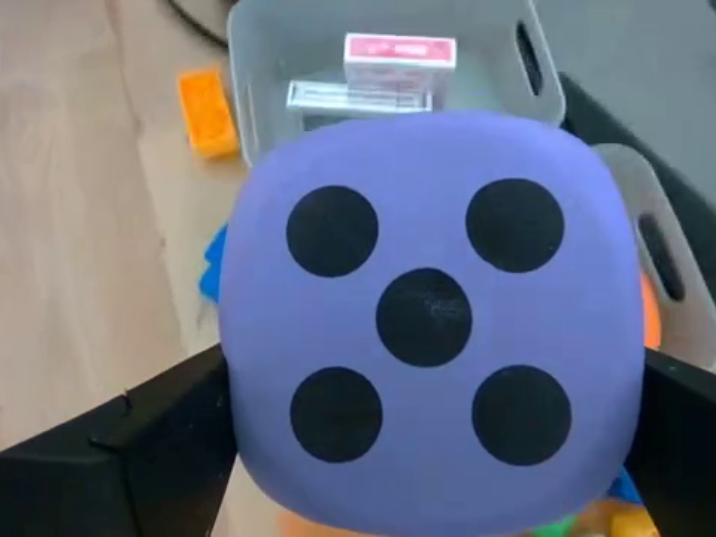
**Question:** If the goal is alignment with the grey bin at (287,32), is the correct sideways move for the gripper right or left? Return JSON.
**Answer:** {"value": "left"}

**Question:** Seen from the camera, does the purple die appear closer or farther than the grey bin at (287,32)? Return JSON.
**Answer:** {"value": "closer"}

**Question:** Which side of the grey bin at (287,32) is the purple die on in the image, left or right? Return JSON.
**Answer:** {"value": "right"}

